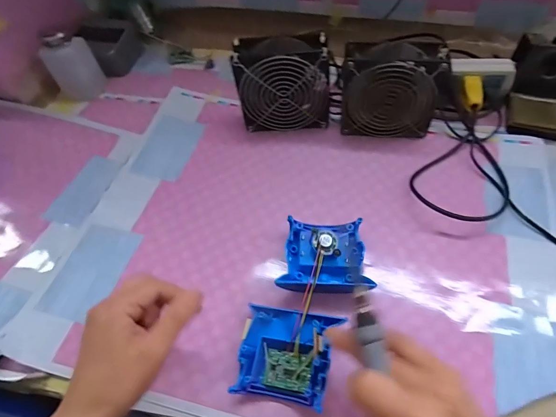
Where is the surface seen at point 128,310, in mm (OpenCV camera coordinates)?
(-112, 77, 271)

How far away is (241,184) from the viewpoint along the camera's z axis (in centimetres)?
45.8

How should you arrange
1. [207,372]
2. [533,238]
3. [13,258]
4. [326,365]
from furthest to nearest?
[13,258] > [533,238] > [207,372] > [326,365]

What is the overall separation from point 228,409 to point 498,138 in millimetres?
463

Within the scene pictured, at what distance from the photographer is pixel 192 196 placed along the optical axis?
448 millimetres

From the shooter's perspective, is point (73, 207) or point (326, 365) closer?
point (326, 365)

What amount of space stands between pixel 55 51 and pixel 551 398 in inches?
28.75

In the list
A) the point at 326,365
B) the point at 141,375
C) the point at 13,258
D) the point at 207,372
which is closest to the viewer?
the point at 141,375

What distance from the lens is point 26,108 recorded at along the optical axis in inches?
21.92

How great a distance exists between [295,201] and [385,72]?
191mm

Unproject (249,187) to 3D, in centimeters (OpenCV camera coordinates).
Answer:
(-3.6, -2.8, 45.4)

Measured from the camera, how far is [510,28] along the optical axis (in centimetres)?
54.1

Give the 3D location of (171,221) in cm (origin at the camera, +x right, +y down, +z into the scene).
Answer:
(-12.8, 1.6, 43.3)

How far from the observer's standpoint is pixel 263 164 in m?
0.472

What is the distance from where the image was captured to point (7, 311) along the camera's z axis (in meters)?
0.381

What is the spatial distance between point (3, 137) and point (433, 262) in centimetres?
62.2

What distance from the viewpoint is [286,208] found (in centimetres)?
43.3

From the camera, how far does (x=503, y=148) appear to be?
0.440 metres

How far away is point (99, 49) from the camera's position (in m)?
0.575

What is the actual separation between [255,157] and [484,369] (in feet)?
1.170

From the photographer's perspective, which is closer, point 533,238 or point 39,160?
point 533,238

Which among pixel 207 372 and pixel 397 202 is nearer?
pixel 207 372

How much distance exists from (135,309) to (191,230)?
0.516ft
